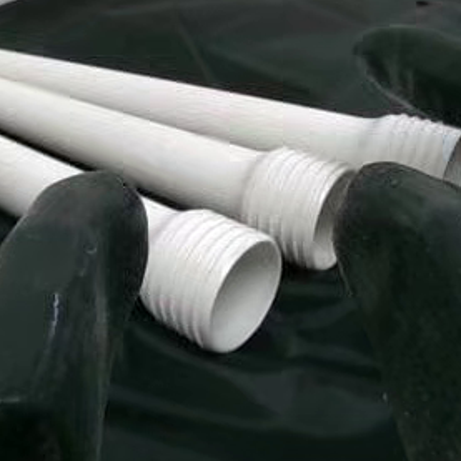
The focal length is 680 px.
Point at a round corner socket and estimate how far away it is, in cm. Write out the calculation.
Position in the image: (212, 278)
Endpoints: (180, 334), (236, 222)
Span in pixels = √((236 − 180)² + (334 − 222)²) = 125 px
Actual span ≈ 4.9 cm
Depth = focal length × actual span / span in pixels = 680 × 4.9 / 125 = 26.7 cm
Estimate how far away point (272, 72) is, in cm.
48.2
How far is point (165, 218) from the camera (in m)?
0.279
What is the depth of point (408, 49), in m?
0.278
